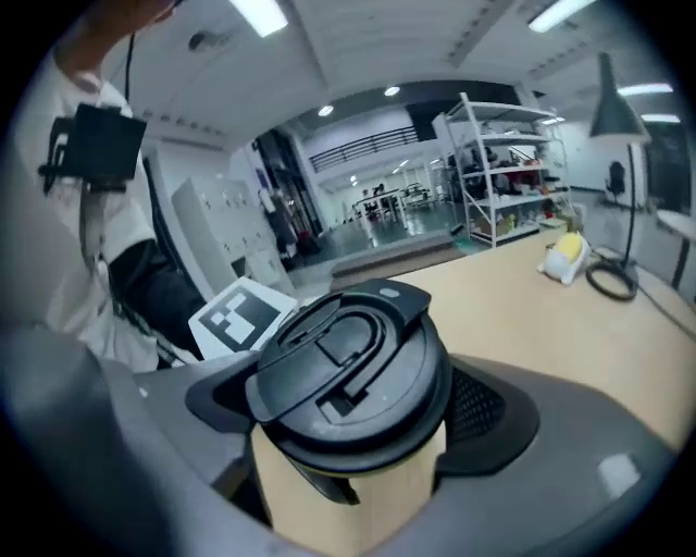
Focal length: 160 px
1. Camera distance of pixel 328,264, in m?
2.495 metres, roughly.
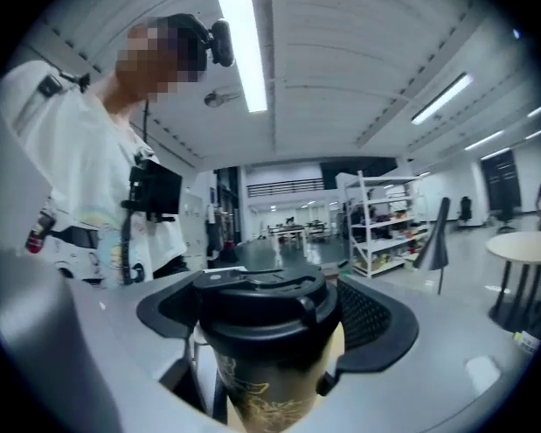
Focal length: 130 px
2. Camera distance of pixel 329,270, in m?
2.283 metres, roughly.
